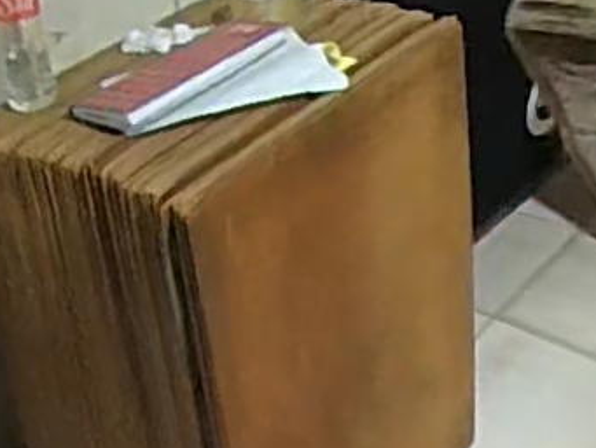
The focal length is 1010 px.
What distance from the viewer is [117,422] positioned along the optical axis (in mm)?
1481

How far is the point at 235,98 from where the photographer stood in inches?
50.92

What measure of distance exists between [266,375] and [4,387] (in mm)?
540

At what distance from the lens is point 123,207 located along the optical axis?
3.814 feet

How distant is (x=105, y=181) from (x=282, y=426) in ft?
1.36

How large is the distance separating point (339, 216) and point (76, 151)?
0.35m

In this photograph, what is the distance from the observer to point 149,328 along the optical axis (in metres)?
1.25

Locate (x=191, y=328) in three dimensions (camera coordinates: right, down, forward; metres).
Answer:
(-0.127, 0.123, 1.190)

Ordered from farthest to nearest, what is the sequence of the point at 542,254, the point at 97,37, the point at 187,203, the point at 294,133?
the point at 542,254, the point at 97,37, the point at 294,133, the point at 187,203

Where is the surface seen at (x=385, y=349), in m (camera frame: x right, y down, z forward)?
(0.127, 0.185, 1.500)

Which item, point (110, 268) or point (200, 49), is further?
point (200, 49)

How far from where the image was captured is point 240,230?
3.872ft

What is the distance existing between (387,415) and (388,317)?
0.576 feet

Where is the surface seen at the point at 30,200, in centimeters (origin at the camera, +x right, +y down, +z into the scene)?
(-34.2, -3.1, 127.4)

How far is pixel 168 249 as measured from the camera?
3.748ft

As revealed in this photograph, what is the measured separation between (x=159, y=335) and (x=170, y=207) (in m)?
0.20

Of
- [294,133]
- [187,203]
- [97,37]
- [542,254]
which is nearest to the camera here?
[187,203]

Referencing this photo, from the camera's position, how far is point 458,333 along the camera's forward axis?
66.00 inches

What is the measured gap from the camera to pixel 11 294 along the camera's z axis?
1455 millimetres

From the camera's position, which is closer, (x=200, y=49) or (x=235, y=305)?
(x=235, y=305)

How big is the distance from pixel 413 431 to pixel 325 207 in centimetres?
51.5

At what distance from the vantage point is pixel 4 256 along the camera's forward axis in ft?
4.63

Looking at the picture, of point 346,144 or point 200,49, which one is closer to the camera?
point 346,144
